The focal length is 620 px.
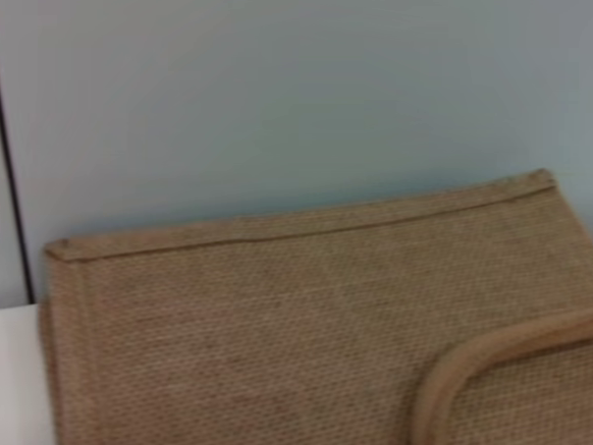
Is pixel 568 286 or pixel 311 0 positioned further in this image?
pixel 568 286

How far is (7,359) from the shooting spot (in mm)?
232

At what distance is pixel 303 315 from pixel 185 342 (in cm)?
4.6

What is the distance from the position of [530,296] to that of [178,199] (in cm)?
15.4

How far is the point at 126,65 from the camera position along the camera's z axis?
21.6 cm

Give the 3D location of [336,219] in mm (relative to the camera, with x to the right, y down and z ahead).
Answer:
(18, -1, 278)

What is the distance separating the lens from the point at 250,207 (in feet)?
0.910

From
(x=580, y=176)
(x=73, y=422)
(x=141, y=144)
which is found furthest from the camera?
(x=580, y=176)

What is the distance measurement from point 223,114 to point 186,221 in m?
0.054

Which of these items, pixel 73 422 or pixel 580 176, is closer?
pixel 73 422

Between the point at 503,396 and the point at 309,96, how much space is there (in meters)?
0.135

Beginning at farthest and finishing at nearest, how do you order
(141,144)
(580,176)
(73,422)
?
(580,176) → (141,144) → (73,422)

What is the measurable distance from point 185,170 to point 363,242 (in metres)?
0.083

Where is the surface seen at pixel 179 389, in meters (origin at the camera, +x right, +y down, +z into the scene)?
(-0.039, 0.056, 0.207)

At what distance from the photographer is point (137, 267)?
9.58 inches

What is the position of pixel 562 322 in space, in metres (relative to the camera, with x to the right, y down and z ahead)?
(0.104, 0.039, 0.245)

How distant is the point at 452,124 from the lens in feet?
0.940

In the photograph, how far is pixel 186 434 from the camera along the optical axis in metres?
0.196

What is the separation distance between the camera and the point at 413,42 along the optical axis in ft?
0.821

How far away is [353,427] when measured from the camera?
205 mm

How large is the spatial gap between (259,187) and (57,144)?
0.085 metres

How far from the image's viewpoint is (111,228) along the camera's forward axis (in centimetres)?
25.9

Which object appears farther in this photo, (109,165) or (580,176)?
(580,176)
